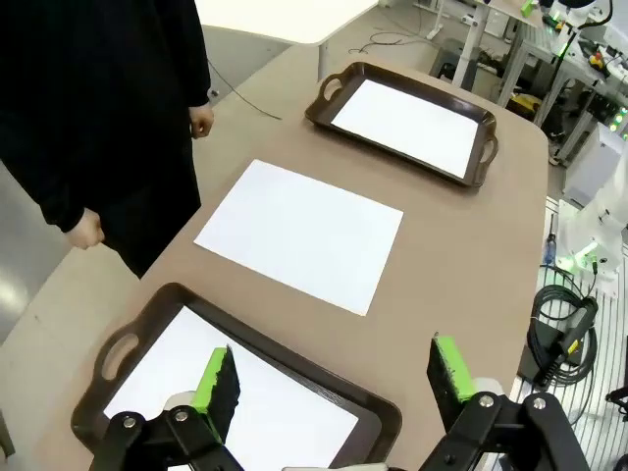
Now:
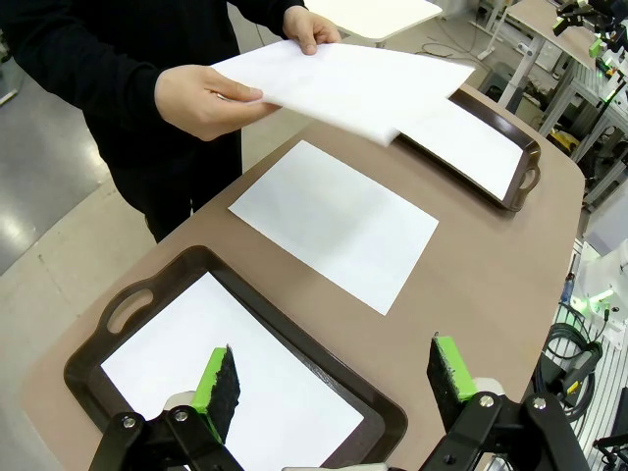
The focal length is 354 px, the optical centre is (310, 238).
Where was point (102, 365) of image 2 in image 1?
[104, 412]
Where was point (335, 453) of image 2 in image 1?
[337, 456]
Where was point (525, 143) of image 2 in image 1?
[479, 116]
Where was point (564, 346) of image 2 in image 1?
[558, 308]
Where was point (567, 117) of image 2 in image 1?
[525, 78]
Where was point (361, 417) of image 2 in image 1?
[356, 419]
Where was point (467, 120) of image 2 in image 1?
[416, 105]
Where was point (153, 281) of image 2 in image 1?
[136, 323]
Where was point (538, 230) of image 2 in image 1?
[506, 199]
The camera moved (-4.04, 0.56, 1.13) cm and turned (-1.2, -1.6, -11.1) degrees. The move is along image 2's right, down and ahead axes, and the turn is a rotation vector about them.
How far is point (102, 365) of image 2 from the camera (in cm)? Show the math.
Same point in image 1: (104, 412)
Lens distortion: too large to triangulate
Depth ≈ 41.1 cm
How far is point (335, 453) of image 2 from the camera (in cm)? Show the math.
Same point in image 1: (337, 456)
Lens distortion: too large to triangulate
Depth ≈ 39.5 cm
